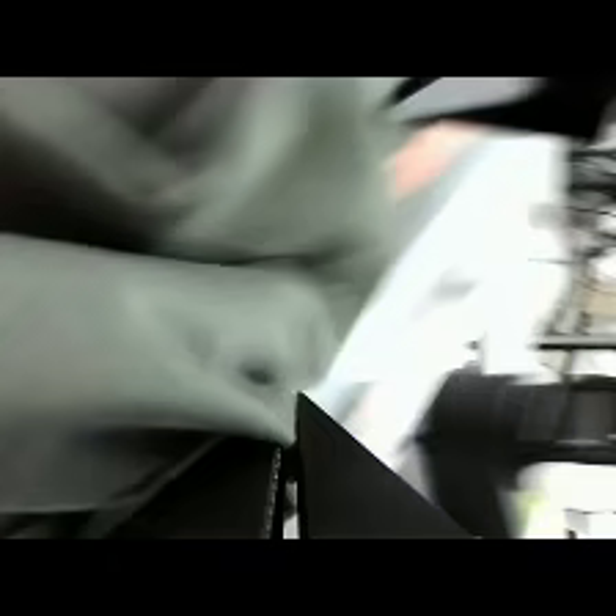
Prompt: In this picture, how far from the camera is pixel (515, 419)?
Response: 488 mm

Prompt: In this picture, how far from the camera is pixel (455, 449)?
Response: 510 mm

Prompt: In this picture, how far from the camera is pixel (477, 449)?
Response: 499 mm

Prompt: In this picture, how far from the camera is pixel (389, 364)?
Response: 505 mm

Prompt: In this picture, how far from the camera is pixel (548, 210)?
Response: 871 mm

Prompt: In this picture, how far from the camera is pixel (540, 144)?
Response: 823 mm

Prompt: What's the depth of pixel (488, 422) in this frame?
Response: 496 mm

